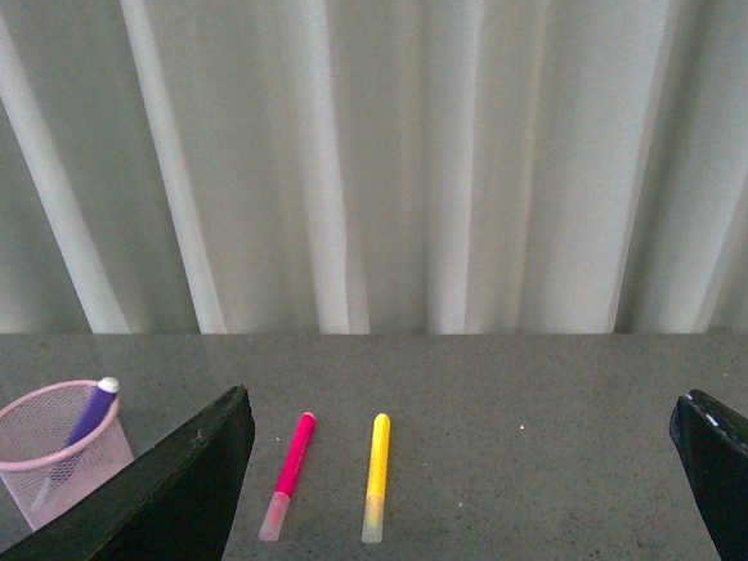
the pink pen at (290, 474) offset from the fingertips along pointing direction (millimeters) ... 226
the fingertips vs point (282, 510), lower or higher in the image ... higher
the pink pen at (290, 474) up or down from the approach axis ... down
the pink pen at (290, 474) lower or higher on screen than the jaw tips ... lower
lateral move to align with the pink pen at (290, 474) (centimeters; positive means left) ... +11.4
